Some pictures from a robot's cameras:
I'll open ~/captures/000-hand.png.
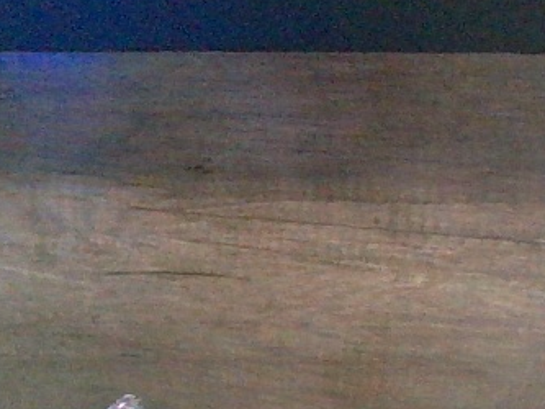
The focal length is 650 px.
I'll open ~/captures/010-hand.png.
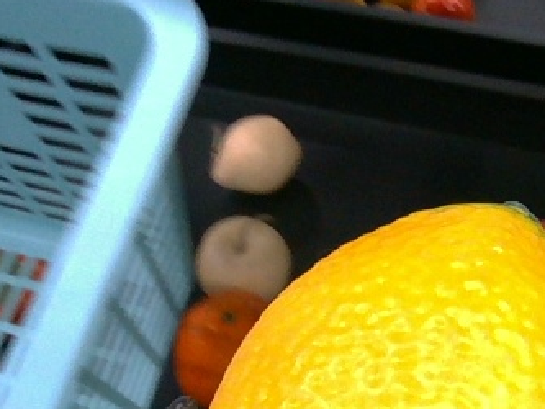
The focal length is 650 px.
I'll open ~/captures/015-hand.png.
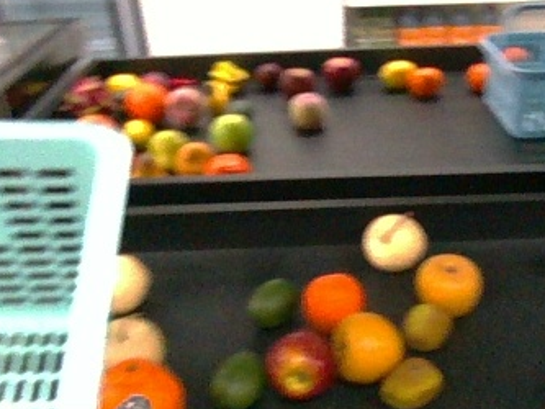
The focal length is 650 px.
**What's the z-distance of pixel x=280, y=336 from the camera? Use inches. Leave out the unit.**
33.4

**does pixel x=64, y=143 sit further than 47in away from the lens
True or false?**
false

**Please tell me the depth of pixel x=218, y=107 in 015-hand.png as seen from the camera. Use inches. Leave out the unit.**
62.1

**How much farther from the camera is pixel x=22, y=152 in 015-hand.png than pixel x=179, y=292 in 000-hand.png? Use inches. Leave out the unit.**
5.3

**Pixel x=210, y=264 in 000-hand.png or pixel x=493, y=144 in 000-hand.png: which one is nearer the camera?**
pixel x=493, y=144 in 000-hand.png

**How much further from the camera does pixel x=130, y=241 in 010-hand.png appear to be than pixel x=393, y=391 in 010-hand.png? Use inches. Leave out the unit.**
5.2

